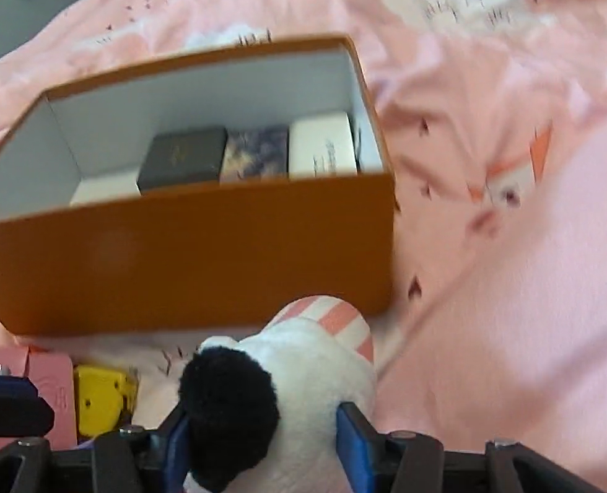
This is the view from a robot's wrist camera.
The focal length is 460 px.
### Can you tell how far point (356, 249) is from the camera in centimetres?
The camera is 24.8cm from point (356, 249).

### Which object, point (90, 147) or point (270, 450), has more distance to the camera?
Point (90, 147) is the farther one.

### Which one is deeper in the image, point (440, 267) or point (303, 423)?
My answer is point (440, 267).

